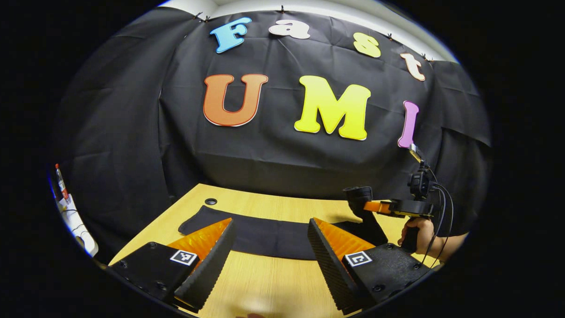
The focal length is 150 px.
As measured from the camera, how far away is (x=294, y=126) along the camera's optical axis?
597mm

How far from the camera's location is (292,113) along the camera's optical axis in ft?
1.919

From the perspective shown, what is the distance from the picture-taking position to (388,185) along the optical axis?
67.0cm

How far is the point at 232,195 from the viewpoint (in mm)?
622

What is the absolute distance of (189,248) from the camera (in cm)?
7.3

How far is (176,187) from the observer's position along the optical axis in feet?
2.304

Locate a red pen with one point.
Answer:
(66, 196)

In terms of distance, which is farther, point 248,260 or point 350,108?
point 350,108

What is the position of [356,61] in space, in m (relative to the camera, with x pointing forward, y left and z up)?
(0.507, -0.366, 0.537)

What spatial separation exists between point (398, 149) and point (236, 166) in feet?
2.690

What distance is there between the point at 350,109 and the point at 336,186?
0.406 m

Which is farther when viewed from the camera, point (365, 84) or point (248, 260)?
point (365, 84)

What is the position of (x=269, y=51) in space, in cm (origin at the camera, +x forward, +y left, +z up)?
(51.9, 5.4, 56.5)

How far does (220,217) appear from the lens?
1.462ft

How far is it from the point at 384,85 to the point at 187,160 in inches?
43.13

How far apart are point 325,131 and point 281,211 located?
408mm

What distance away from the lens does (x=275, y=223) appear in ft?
1.524

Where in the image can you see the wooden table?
(264, 285)

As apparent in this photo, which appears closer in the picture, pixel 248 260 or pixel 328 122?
pixel 248 260
